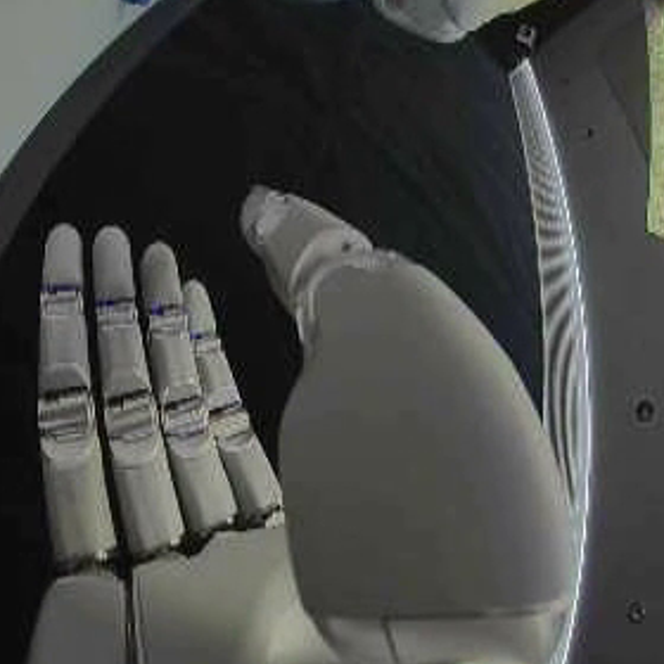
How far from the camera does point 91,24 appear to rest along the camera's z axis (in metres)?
0.153

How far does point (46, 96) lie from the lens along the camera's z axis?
0.146m

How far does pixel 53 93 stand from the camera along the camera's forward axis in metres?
0.153

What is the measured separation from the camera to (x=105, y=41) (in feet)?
0.594
